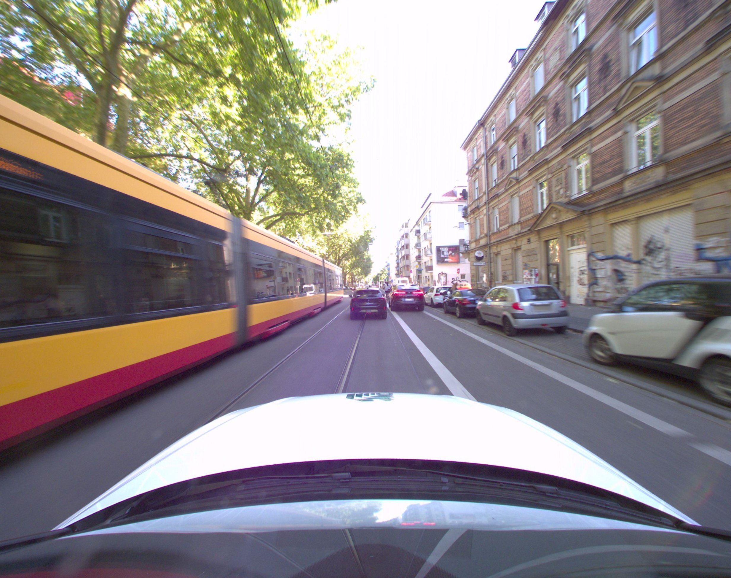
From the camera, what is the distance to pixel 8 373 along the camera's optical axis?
7.85 ft

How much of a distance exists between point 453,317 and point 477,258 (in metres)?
13.1

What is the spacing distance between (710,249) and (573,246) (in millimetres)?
6349

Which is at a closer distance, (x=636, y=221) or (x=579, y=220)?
(x=636, y=221)

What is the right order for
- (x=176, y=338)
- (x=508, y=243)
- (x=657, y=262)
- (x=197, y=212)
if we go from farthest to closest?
1. (x=508, y=243)
2. (x=657, y=262)
3. (x=197, y=212)
4. (x=176, y=338)

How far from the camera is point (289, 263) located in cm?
1039

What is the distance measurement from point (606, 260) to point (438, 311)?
26.4ft

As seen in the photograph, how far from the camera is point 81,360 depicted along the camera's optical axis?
2.98m

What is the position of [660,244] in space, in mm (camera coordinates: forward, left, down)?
(10522, -10861, -1609)

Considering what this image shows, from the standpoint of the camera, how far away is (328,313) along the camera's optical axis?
54.2 feet

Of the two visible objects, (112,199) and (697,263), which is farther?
(697,263)

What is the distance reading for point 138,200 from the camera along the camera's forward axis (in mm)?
3846

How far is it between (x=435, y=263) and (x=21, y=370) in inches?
1806

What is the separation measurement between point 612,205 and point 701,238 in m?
3.69

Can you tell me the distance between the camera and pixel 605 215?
12.5 metres

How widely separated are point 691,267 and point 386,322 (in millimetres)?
10561

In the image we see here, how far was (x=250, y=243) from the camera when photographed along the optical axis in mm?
7271

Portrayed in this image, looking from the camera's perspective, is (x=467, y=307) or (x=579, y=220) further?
(x=579, y=220)

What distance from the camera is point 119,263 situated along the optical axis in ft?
19.2

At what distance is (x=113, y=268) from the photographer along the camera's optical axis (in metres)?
5.90

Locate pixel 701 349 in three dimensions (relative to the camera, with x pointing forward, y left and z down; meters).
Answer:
(3.64, -4.25, 0.75)

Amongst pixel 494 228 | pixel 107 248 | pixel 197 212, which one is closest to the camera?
pixel 197 212

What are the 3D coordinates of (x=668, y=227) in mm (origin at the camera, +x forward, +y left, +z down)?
(10180, -10804, -2151)
